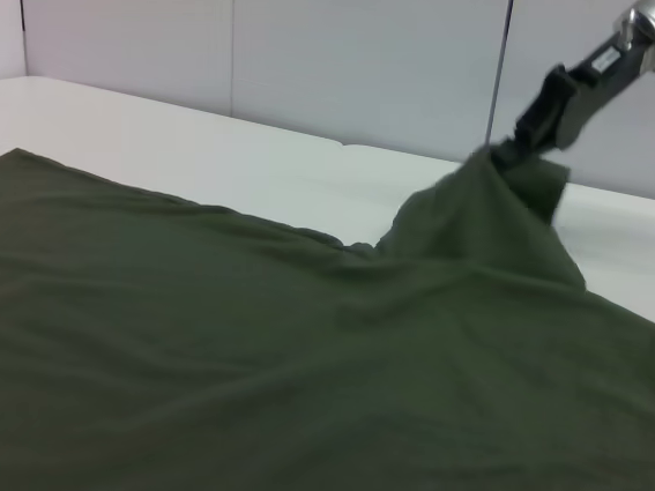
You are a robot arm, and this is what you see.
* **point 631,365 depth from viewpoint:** 451 mm.
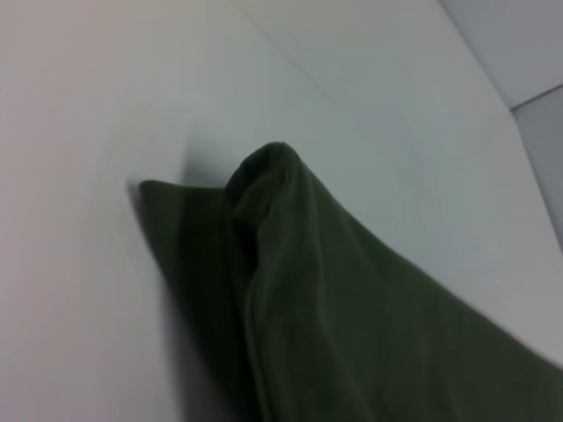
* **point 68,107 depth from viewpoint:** 183 mm.
